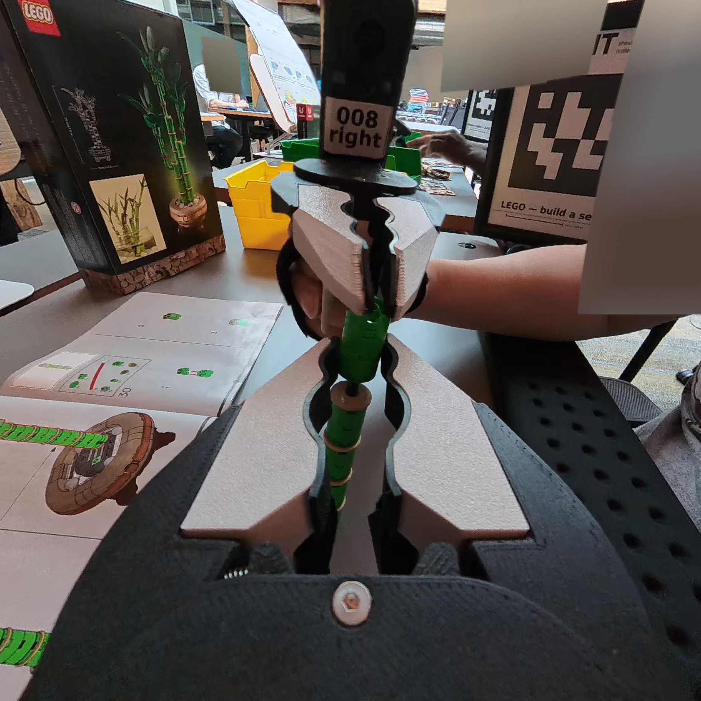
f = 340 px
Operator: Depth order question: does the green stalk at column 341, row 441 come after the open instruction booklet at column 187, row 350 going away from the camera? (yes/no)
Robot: no
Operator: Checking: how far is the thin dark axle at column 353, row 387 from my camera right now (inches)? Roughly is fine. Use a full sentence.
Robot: Looking through the camera, the thin dark axle at column 353, row 387 is about 5 inches away.
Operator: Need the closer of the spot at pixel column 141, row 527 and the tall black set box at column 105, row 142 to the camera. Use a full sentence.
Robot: The nearer to the camera, of the spot at pixel column 141, row 527 and the tall black set box at column 105, row 142, is the spot at pixel column 141, row 527.
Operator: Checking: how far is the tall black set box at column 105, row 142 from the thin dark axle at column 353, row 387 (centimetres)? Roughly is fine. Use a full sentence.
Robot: The actual distance between the tall black set box at column 105, row 142 and the thin dark axle at column 353, row 387 is close to 40 centimetres.
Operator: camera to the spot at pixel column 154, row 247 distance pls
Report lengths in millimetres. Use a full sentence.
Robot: From where the picture was taken, the spot at pixel column 154, row 247 is about 436 millimetres away.
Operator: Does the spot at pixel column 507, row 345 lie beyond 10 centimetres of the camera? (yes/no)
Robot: yes
